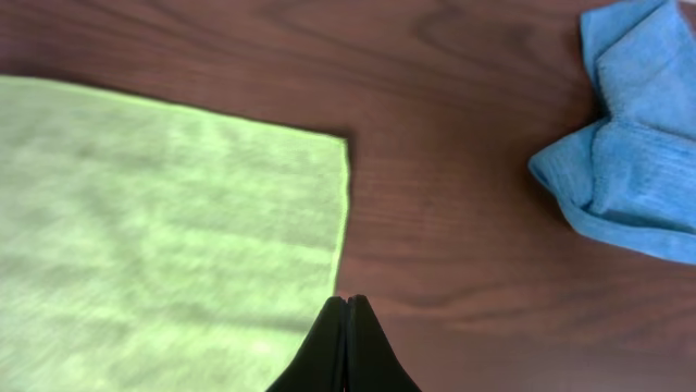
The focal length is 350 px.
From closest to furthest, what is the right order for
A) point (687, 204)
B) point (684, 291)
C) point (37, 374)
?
1. point (37, 374)
2. point (687, 204)
3. point (684, 291)

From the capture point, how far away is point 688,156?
28.6cm

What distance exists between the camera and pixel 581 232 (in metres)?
0.312

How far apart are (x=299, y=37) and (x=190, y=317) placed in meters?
0.249

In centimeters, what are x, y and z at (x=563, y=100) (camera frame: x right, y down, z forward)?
(20.9, -9.0, 33.4)

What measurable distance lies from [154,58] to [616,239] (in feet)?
1.407

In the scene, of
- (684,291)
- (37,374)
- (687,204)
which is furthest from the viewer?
(684,291)

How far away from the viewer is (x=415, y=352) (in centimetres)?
29.2

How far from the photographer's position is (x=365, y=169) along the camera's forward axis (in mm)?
305

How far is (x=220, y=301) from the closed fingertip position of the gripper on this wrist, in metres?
0.208

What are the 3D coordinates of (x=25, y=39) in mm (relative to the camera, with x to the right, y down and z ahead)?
(-258, -125, 284)

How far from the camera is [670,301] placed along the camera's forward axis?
323 mm

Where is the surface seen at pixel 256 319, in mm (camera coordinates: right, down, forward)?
(-69, 97, 274)

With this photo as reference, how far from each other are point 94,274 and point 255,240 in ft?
0.401

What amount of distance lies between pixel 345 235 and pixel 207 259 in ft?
0.365

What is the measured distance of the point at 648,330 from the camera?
318 millimetres

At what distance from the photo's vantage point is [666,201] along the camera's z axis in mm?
302

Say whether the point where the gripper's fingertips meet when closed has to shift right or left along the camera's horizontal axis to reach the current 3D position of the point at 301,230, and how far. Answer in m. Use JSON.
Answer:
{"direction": "left", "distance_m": 0.035}

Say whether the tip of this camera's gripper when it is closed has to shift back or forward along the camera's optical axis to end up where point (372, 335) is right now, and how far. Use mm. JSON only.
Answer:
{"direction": "back", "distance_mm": 24}

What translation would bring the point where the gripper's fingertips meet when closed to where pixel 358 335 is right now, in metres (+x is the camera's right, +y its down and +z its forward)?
(0.003, -0.006, -0.023)

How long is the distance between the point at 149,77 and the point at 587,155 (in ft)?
1.254

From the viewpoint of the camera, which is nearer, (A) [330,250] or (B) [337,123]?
(A) [330,250]

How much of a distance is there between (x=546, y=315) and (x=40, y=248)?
415 mm

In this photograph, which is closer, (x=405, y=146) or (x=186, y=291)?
(x=186, y=291)

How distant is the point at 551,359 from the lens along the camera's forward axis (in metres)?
0.304

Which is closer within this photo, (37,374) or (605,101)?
(37,374)

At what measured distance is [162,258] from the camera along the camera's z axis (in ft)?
0.893
